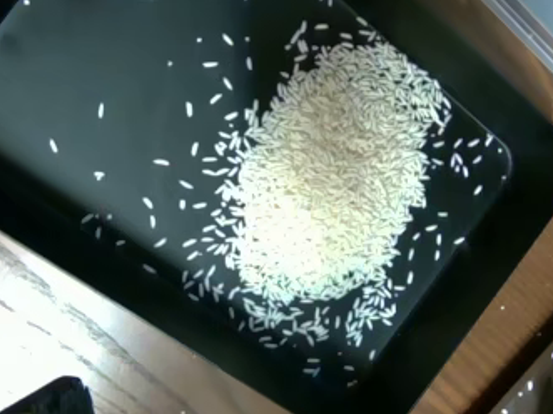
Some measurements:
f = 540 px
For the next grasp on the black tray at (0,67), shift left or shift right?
From what I can see, left.
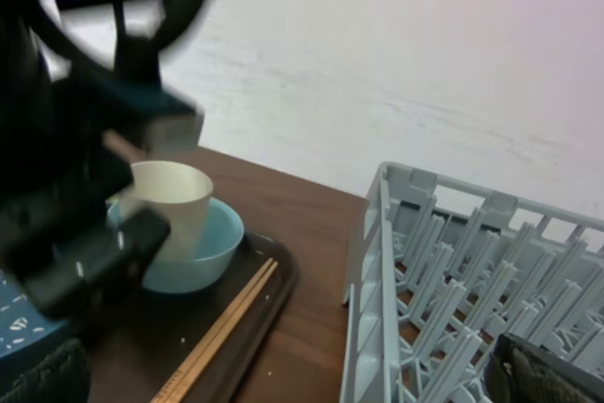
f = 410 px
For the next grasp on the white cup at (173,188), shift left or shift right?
From what I can see, left.
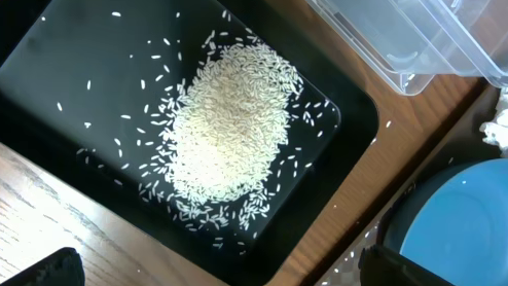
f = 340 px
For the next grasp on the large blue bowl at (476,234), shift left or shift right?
From what I can see, right.
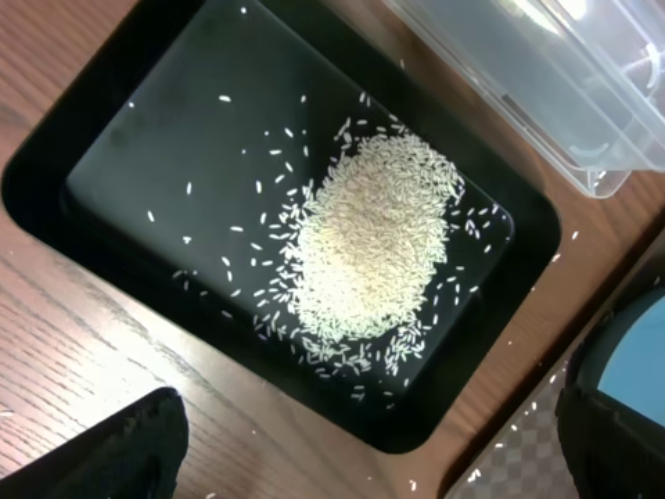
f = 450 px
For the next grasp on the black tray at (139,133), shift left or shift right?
From what I can see, left.
